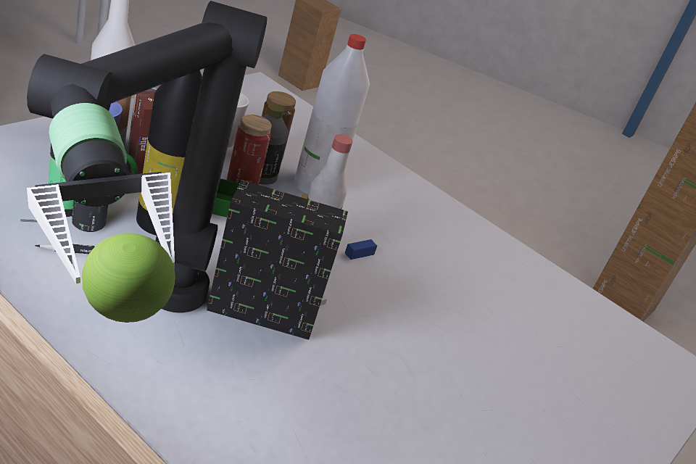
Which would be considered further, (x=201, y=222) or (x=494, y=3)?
(x=494, y=3)

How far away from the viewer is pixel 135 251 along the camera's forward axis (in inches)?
28.49

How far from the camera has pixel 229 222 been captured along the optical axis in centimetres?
114.2

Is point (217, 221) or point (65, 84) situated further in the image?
point (217, 221)

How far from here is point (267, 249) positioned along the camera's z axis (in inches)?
45.60

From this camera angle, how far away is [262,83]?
75.48 inches

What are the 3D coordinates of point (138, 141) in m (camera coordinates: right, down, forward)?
(-0.359, -0.156, 1.409)

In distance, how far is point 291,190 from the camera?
1571mm

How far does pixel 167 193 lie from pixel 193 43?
269 mm

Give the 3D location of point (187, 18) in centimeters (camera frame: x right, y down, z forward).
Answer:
(-76.2, -101.3, 390.2)

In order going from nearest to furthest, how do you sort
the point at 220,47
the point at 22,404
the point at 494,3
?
the point at 22,404 < the point at 220,47 < the point at 494,3

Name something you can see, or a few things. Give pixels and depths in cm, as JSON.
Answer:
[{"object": "bottle", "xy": [334, 109], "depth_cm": 147.3}, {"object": "block", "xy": [360, 249], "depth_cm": 143.4}]

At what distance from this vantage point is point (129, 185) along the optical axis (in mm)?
847

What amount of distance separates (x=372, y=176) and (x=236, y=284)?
574mm

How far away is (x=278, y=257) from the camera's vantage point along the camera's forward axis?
116.3 centimetres

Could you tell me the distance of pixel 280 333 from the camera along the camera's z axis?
123.4 cm

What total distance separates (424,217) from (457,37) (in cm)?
287.9

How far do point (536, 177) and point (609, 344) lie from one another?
84.03 inches
